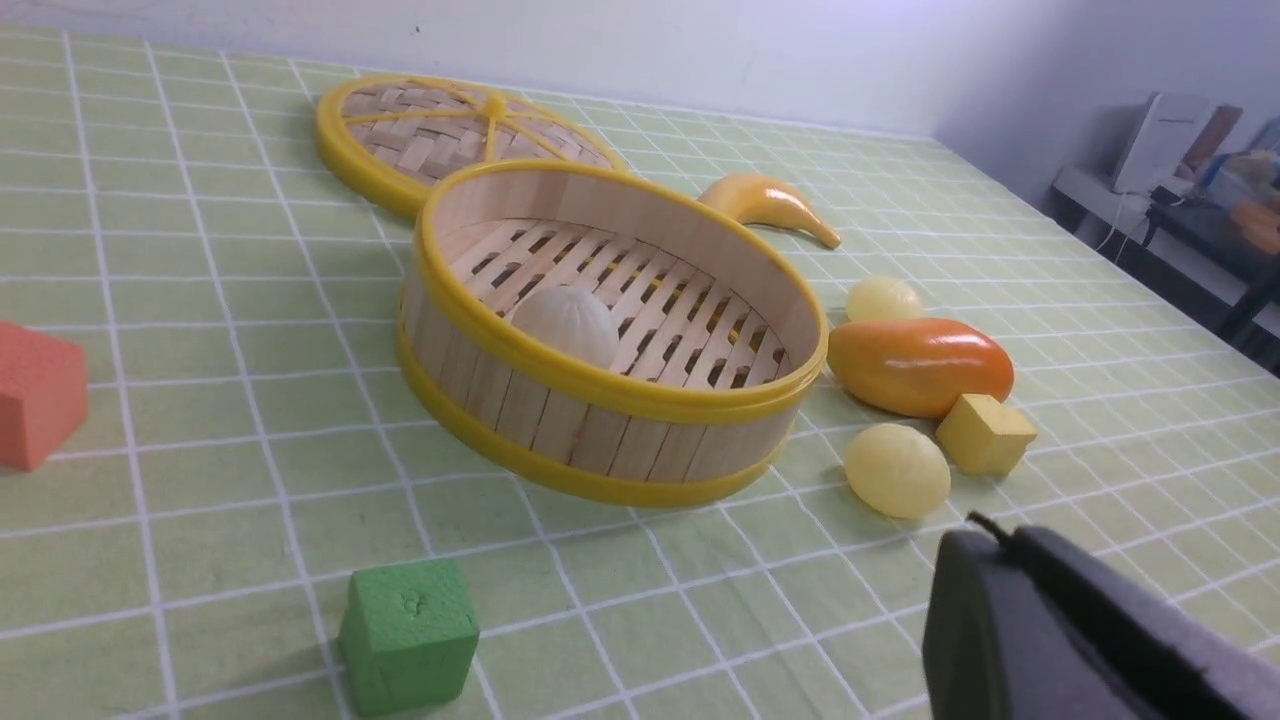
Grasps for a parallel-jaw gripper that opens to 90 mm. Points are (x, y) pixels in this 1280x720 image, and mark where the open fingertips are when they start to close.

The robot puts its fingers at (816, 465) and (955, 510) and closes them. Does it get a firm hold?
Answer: Yes

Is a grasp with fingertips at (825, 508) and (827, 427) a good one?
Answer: No

